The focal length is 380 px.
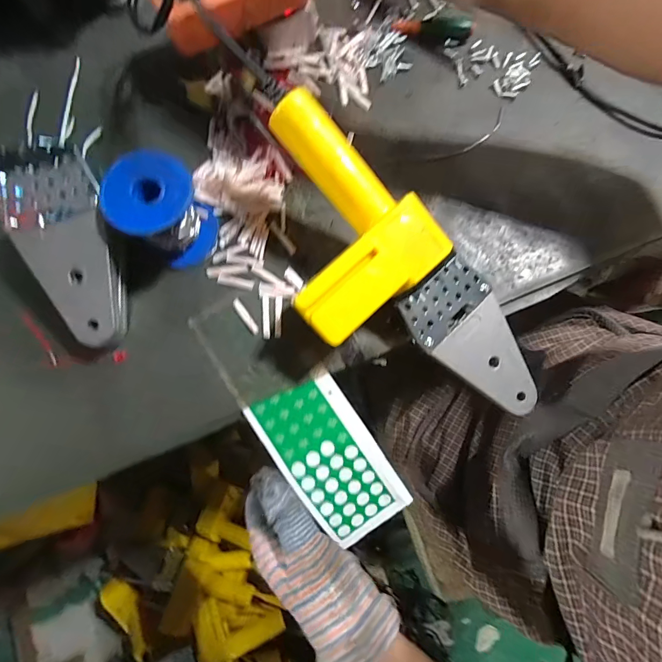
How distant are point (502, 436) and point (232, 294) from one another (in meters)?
0.28

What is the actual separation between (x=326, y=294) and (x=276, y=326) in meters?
0.07

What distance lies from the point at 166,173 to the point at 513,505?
0.38 meters

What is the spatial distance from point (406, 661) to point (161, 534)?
86.9 centimetres

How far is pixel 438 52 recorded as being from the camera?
1.190 ft

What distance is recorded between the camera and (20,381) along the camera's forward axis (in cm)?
30.3

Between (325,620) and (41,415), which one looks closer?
(325,620)

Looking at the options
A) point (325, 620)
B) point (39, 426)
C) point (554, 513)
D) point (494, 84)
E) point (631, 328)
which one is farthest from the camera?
point (631, 328)

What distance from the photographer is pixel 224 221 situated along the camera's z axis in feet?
1.05

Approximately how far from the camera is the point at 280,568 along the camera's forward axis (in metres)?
0.24

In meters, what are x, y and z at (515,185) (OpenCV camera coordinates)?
(0.159, -0.125, 0.324)

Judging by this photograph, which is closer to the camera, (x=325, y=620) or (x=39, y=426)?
(x=325, y=620)

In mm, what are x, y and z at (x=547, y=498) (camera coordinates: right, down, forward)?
(177, 137, 307)

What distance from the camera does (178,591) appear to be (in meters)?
0.72

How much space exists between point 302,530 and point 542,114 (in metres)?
0.40

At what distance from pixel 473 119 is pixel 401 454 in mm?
362

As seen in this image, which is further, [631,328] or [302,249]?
[631,328]

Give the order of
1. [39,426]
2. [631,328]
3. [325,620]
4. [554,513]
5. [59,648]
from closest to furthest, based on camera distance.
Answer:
[325,620] < [554,513] < [39,426] < [631,328] < [59,648]

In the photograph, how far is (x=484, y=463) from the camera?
0.37 m

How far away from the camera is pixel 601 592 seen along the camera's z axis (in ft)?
0.63

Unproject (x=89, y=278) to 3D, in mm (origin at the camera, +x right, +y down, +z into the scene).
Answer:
(-176, -38, 274)

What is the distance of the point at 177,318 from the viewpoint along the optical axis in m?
0.30

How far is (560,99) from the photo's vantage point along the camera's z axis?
1.137 ft
